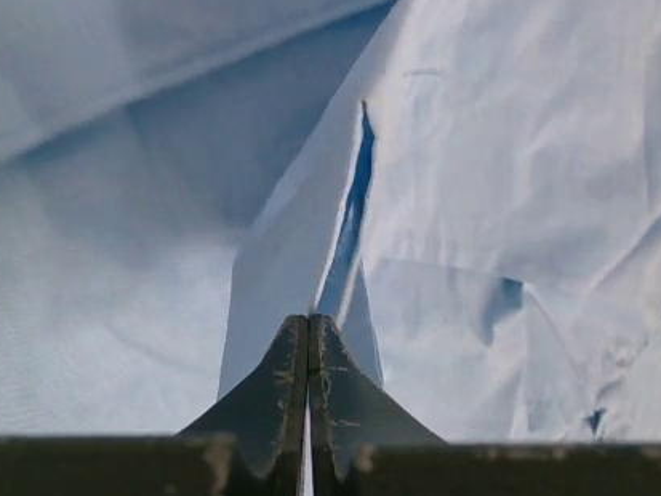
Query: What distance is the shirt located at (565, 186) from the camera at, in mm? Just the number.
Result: 314
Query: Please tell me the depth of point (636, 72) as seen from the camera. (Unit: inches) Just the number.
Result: 12.4
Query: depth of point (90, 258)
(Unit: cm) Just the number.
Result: 20.6
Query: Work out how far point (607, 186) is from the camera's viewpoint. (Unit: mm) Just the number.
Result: 329
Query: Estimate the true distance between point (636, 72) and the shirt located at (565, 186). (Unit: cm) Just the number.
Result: 6.7
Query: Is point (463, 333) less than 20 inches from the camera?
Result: yes
